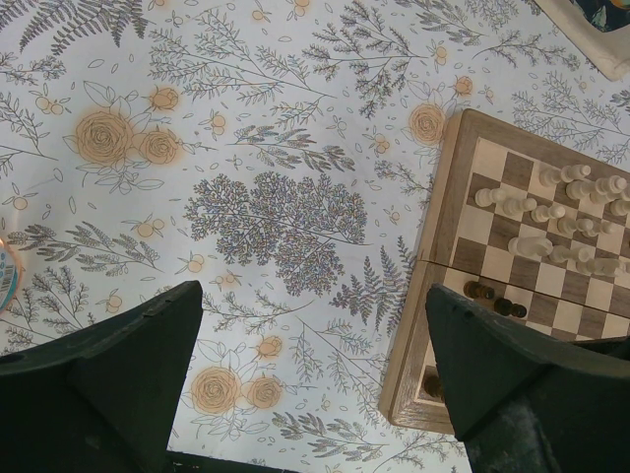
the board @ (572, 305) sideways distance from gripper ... 9.8 in to the right
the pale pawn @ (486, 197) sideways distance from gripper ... 6.0 in to the right
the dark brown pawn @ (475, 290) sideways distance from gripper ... 5.6 in to the right
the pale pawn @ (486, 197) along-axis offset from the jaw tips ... 6.6 in
